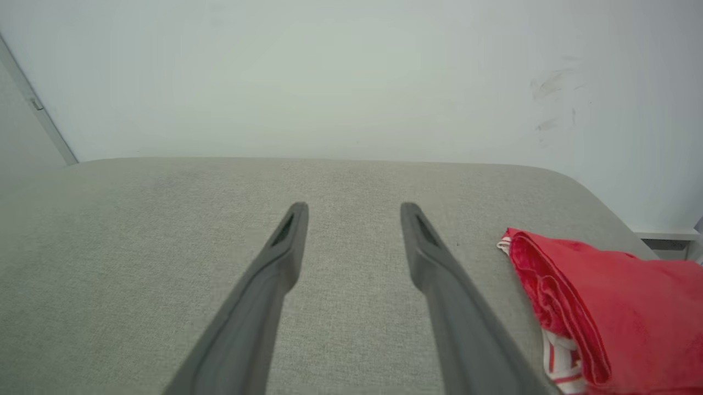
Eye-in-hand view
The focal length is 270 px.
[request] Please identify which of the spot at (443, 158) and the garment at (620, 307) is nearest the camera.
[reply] the garment at (620, 307)
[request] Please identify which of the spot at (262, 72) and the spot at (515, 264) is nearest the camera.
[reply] the spot at (515, 264)
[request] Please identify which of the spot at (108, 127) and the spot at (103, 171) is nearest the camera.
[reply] the spot at (103, 171)
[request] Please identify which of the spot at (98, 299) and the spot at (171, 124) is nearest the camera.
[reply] the spot at (98, 299)
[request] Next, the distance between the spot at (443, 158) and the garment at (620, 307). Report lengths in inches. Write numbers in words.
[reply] twenty-one inches
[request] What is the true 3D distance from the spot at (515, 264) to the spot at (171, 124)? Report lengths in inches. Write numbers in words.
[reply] thirty-five inches
